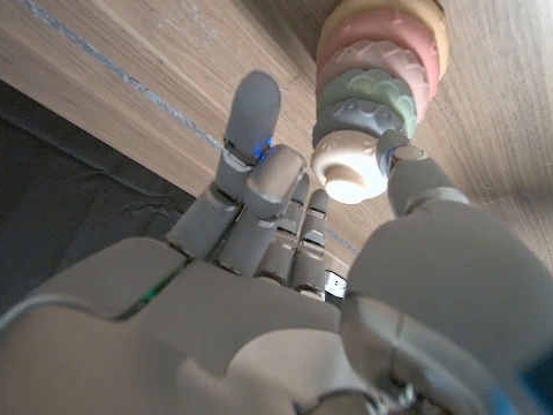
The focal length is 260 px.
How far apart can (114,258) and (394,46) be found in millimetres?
164

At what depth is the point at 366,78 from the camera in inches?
5.62

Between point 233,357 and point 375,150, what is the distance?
108 mm

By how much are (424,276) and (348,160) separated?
0.089 m

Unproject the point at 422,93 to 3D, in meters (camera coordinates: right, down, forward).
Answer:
(0.089, -0.064, 0.153)

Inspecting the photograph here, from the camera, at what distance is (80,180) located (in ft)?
1.625

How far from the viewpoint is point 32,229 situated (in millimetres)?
448

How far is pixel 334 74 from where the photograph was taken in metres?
0.160

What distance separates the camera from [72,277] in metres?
0.062

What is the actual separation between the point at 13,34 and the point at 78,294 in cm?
43.6

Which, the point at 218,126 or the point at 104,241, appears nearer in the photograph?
the point at 218,126

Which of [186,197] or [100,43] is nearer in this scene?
[100,43]

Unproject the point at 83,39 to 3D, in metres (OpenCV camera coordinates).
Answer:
(-0.207, -0.167, 0.298)

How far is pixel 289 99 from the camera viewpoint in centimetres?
26.3

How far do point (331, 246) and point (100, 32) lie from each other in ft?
1.656

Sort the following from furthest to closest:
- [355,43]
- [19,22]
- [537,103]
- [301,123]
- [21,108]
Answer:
[21,108] > [19,22] > [301,123] > [537,103] > [355,43]

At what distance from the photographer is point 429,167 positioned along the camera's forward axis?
0.277 ft

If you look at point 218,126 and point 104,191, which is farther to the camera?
point 104,191

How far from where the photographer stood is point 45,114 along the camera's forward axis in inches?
18.65

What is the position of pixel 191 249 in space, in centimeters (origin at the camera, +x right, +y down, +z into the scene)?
(-2.7, 1.3, 8.5)

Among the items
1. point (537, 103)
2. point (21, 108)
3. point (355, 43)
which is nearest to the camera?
point (355, 43)

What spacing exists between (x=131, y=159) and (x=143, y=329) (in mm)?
571

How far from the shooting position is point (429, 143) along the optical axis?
0.801ft
